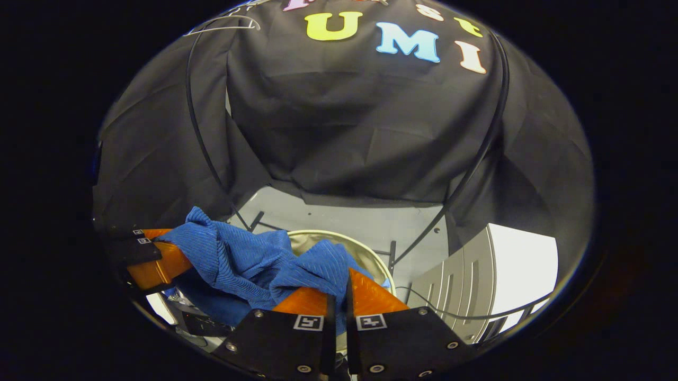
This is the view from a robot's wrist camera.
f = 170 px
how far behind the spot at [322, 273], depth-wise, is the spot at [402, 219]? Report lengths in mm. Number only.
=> 867
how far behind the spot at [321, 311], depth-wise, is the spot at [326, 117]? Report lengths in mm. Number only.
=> 684
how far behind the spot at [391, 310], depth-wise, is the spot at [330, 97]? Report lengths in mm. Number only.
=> 612
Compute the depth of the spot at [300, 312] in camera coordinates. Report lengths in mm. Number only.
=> 74
